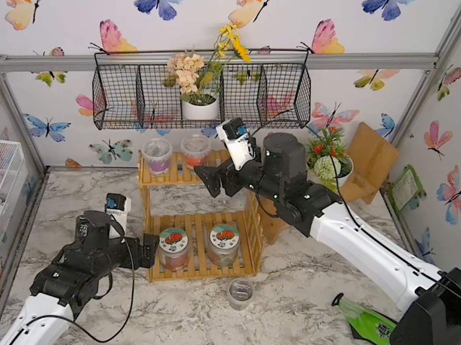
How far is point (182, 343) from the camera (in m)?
0.863
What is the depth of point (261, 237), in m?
1.049
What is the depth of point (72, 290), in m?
0.539
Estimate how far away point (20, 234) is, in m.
1.122
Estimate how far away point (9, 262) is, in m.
1.064
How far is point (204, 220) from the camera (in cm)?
107.3
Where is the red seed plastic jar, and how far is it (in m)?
(194, 149), 0.802 m
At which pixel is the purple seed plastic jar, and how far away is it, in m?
(157, 152), 0.799 m
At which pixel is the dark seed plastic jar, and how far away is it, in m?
(240, 291), 0.888 m
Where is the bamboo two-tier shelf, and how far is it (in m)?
(221, 244), 0.919 m
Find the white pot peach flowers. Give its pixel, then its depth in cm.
(199, 81), 87.8 cm
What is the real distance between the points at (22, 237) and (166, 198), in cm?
46.5
